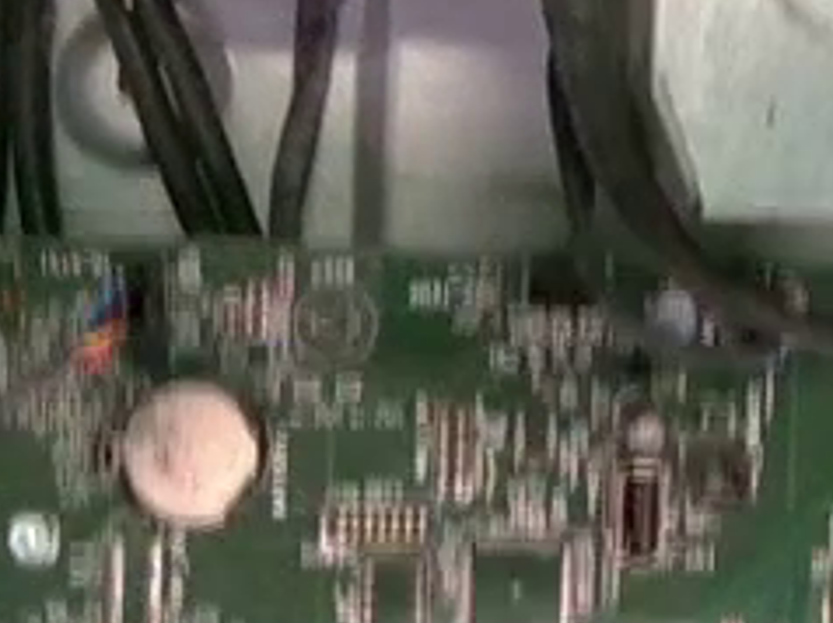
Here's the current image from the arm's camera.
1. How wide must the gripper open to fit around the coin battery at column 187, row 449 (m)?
0.02 metres
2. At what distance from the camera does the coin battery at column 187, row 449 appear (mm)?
202 millimetres
